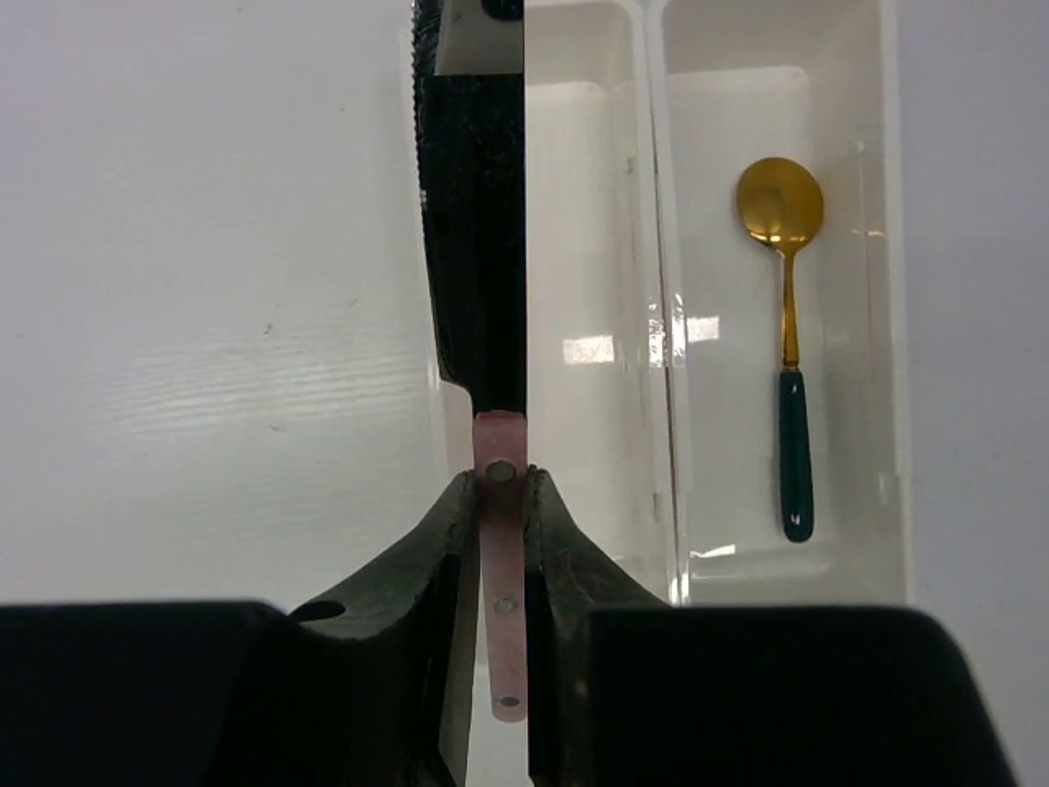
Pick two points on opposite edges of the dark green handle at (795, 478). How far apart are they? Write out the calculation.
Actual span ~ 8.3 cm
Edge pixels: (792, 371), (798, 541)
Apparent span = sqrt((798 - 792)**2 + (541 - 371)**2) = 170 px
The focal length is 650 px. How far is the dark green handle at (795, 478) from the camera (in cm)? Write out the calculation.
Distance from the camera = focal length * actual span / apparent span = 650 * 8.3 / 170 = 31.7 cm
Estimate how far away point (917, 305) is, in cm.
31.6
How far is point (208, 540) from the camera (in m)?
0.328
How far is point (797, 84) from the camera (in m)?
0.300
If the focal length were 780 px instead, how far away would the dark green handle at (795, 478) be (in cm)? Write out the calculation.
Distance from the camera = focal length * actual span / apparent span = 780 * 8.3 / 170 = 38.1 cm
